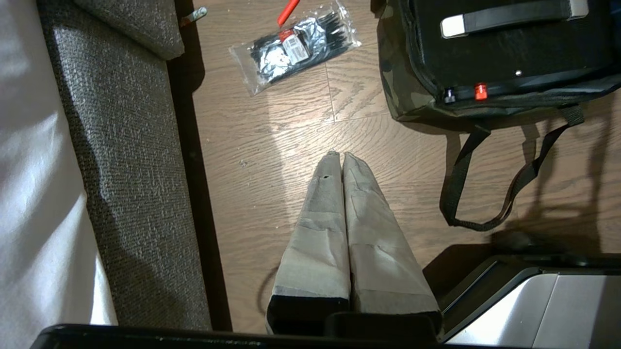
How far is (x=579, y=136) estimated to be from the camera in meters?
0.57

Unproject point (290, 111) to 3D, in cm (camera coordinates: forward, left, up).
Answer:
(55.0, 3.5, 11.9)

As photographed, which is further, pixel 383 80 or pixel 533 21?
pixel 383 80

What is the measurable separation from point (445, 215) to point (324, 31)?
386mm

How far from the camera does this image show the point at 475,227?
0.56 m

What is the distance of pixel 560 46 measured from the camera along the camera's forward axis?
0.43m

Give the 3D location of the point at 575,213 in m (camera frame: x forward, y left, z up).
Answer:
(0.576, -0.488, -0.061)

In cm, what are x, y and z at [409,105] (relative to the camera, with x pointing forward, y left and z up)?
(47.3, -14.8, 11.2)

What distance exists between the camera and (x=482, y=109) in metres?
0.45

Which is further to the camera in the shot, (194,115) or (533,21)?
(194,115)

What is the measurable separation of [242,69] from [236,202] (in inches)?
9.06

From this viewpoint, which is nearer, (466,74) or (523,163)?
(466,74)

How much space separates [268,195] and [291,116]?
5.67 inches

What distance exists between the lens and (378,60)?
54.8cm

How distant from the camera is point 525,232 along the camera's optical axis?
1.889ft

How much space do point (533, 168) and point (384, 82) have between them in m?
0.31

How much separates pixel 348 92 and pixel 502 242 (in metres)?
0.39

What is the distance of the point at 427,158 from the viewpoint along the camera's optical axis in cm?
56.6

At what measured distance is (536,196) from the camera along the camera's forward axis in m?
0.57

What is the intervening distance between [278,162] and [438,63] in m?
0.29

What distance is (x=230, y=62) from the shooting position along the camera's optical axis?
1.772ft
